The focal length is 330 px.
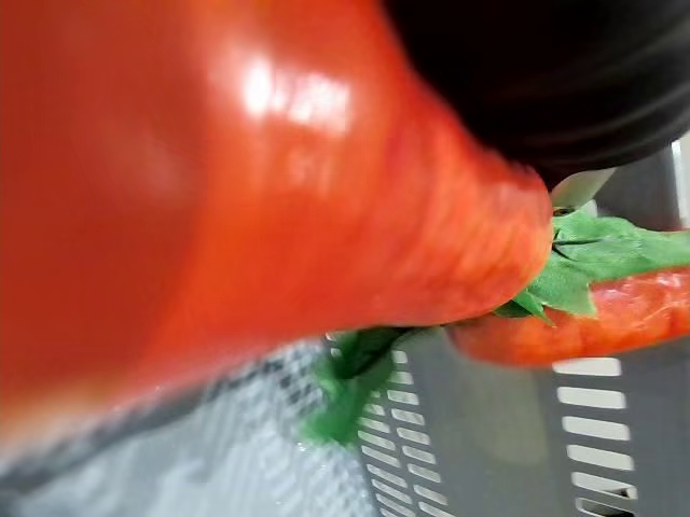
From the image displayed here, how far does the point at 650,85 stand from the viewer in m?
0.07

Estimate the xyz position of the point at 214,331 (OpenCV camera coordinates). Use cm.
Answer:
(-3.0, 1.3, 7.0)

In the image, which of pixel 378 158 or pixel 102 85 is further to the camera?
pixel 378 158

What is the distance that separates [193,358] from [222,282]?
0.066ft

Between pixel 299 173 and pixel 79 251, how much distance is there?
0.120 feet

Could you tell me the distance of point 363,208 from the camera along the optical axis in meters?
0.07

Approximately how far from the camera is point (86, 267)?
5.0cm

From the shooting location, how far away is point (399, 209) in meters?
0.08

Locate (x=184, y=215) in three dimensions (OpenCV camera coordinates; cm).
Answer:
(-2.8, -0.9, 5.4)

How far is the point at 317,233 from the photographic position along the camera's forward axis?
0.07 m

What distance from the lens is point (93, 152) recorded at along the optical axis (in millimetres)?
46

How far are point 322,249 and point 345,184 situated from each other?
0.049 feet

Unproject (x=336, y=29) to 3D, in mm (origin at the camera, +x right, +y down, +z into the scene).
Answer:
(-3, -43, 58)

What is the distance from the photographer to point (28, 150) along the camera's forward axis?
4.3 cm

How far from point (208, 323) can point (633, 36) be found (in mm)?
101

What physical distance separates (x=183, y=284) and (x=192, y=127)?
0.090ft

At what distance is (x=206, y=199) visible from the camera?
0.06 metres

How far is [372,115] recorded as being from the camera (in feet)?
0.22

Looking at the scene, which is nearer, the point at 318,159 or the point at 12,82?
the point at 12,82

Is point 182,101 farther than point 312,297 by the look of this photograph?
No
